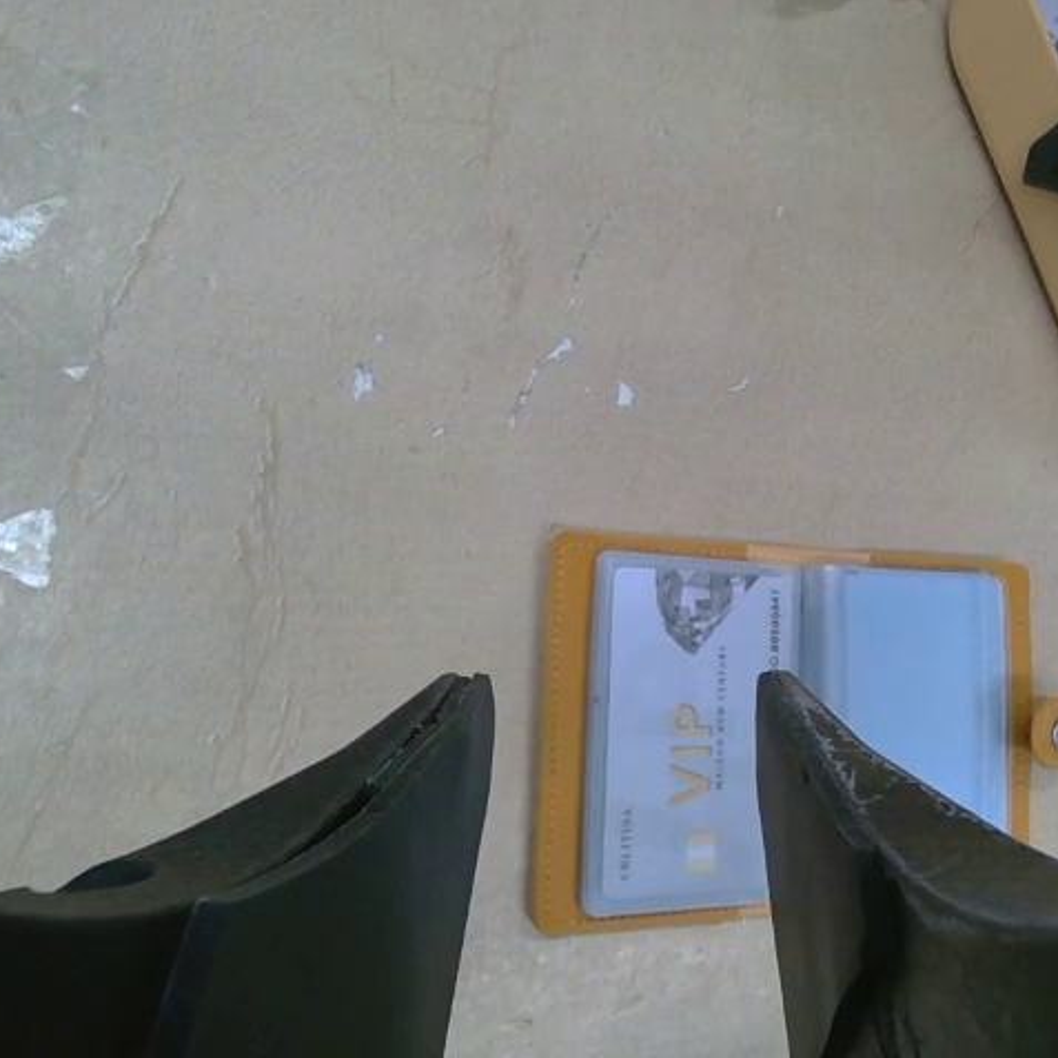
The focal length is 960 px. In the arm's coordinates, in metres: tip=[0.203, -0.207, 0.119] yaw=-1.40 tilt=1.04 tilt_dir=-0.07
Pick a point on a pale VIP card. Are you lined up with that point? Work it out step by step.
Pale VIP card: at (699, 615)
Spot straight below the gripper: (482, 694)
Gap right in the picture ≈ 0.056 m
Gap up in the picture ≈ 0.021 m
Picture right, in the arm's axes = (cos(yaw), sin(yaw)) = (cos(-1.40), sin(-1.40)) = (0.170, -0.985)
Picture up, in the arm's axes = (-sin(yaw), cos(yaw)) = (0.985, 0.170)
Move = gap right × picture right + gap up × picture up = 0.056 × (0.170, -0.985) + 0.021 × (0.985, 0.170) = (0.030, -0.052) m
Target = tip + move = (0.203, -0.207) + (0.030, -0.052) = (0.233, -0.259) m
Length of the move = √(0.030² + (-0.052)²) = 0.060 m
Lined up (within 0.02 m)? 0.060 ≥ 0.02, so no
